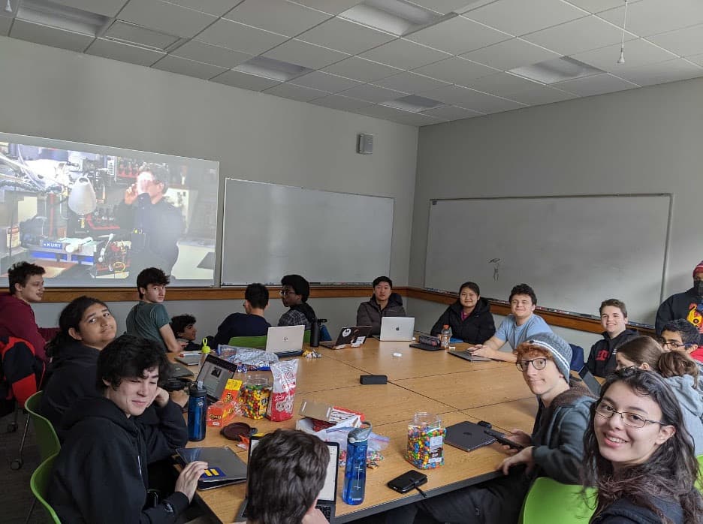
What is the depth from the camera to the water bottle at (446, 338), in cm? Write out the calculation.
Edges: (448, 324), (442, 348)
True size across the view ~ 20.0 cm
Size in pixels = sqrt((448 - 442)**2 + (348 - 324)**2) = 25 px
Focal length ~ 520 px
Distance from the camera = focal length * true size / size in pixels = 520 * 20.0 / 25 = 416.0 cm
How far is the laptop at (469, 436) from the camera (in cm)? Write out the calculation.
Edges: (444, 443), (486, 428)
True size across the view ~ 19.3 cm
Size in pixels = sqrt((486 - 444)**2 + (443 - 428)**2) = 45 px
Distance from the camera = focal length * true size / size in pixels = 520 * 19.3 / 45 = 223.0 cm
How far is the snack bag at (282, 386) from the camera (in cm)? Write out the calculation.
Edges: (284, 360), (279, 422)
True size across the view ~ 27.2 cm
Size in pixels = sqrt((284 - 279)**2 + (422 - 360)**2) = 62 px
Distance from the camera = focal length * true size / size in pixels = 520 * 27.2 / 62 = 228.1 cm
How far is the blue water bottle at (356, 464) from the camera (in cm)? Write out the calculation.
Edges: (360, 424), (352, 505)
True size across the view ~ 25.9 cm
Size in pixels = sqrt((360 - 352)**2 + (505 - 424)**2) = 81 px
Distance from the camera = focal length * true size / size in pixels = 520 * 25.9 / 81 = 166.3 cm
